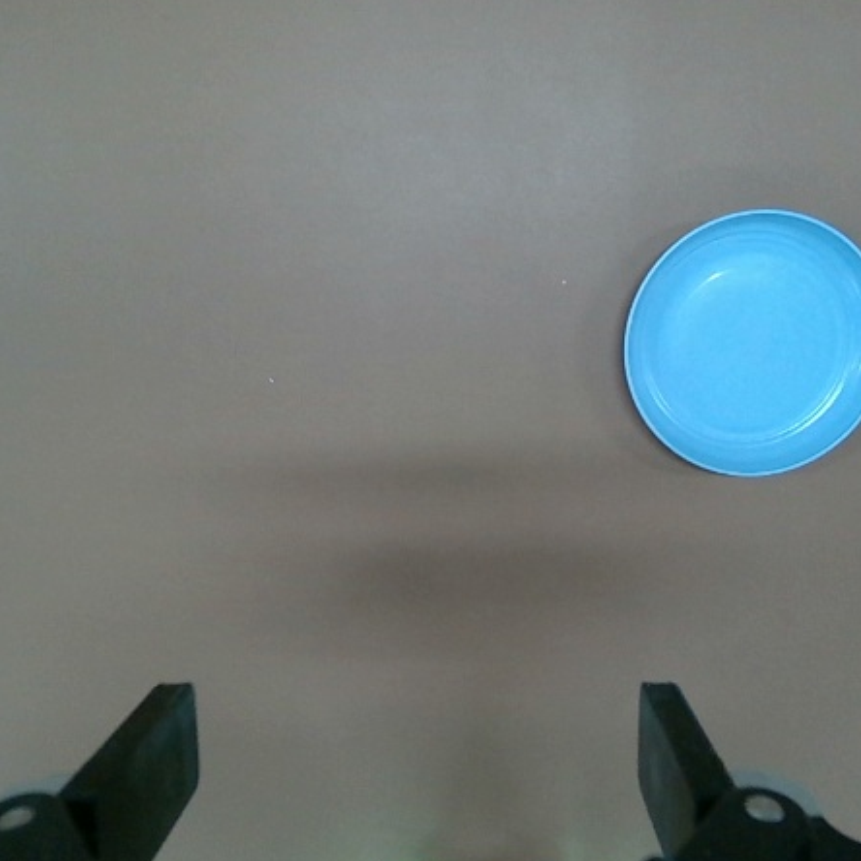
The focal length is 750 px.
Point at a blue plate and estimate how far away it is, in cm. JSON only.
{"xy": [761, 320], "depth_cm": 56.8}
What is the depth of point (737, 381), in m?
0.575
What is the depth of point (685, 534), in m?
0.602
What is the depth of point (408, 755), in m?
0.640
